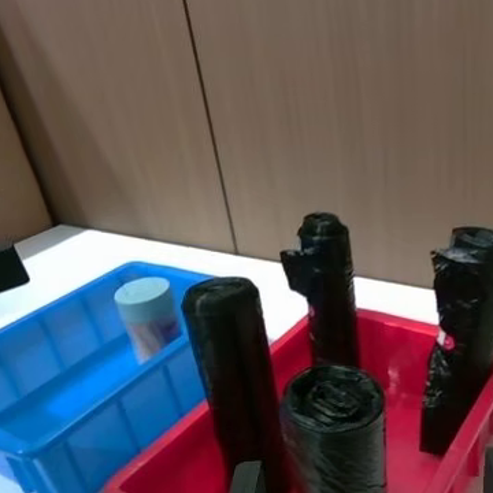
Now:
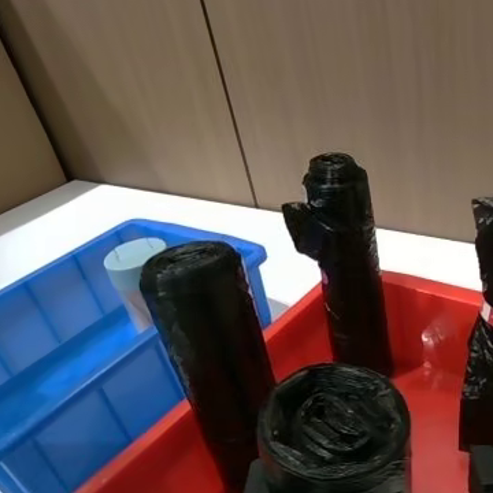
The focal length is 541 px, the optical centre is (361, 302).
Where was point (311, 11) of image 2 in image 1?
[296, 93]
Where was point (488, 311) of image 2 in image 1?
[443, 337]
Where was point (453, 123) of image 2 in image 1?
[413, 189]
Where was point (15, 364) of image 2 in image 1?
[24, 387]
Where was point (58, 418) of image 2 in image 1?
[85, 424]
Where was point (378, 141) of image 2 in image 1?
[349, 201]
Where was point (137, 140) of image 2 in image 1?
[127, 191]
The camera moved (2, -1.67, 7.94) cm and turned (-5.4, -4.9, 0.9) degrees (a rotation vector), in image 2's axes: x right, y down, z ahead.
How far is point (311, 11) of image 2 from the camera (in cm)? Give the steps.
Same point in image 1: (296, 93)
Lens distortion: small
With the camera's turn undone = (296, 93) rotated by (5.4, 4.9, -0.9) degrees = (337, 34)
Disparity in x = 337 - 311 = 26 px
Pixels from centre = 337 - 361 = -24 px
Depth = (focal length * move right - pixels from centre * move ahead) / disparity = (541 * 2 - (-24) * 7.94) / 26 = (1082 - (-190.56)) / 26 = 1272.56 / 26 = 48.9 cm
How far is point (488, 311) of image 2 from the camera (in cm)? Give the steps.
Same point in image 1: (443, 337)
Lens distortion: small
With the camera's turn undone = (443, 337) rotated by (5.4, 4.9, -0.9) degrees = (491, 284)
Disparity in y = 284 - 311 = -27 px
Pixels from centre = 284 - 302 = -18 px
Depth = (focal length * move down - pixels from centre * move ahead) / disparity = (541 * (-1.67) - (-18) * 7.94) / (-27) = (-903.47 - (-142.92)) / (-27) = -760.55 / (-27) = 28.2 cm
